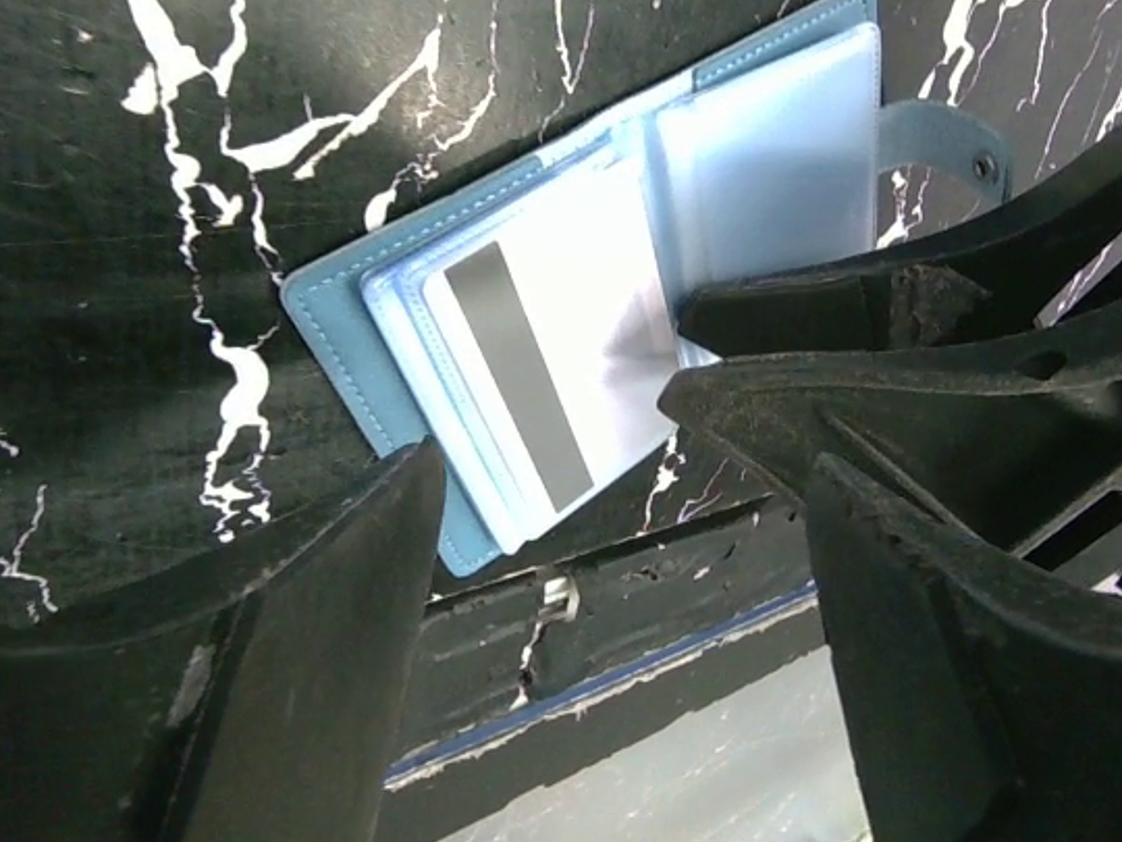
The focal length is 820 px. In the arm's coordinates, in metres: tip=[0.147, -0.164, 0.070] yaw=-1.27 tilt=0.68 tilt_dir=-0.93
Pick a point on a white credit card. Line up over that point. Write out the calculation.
White credit card: at (553, 321)
Going straight down, the gripper lands at: (500, 340)
Offset right in the image ≈ 0.014 m
Offset up in the image ≈ -0.001 m
Image right, in the arm's axes = (cos(yaw), sin(yaw)) = (cos(-1.27), sin(-1.27)) = (0.296, -0.955)
Image up, in the arm's axes = (-sin(yaw), cos(yaw)) = (0.955, 0.296)
Move = offset right · image right + offset up · image up = 0.014 · (0.296, -0.955) + (-0.001) · (0.955, 0.296) = (0.003, -0.014) m
Target = tip + move = (0.147, -0.164) + (0.003, -0.014) = (0.150, -0.178) m
Distance to move = √(0.003² + (-0.014)²) = 0.014 m
Lined up before the move (within 0.02 m)? 0.014 < 0.02, so yes
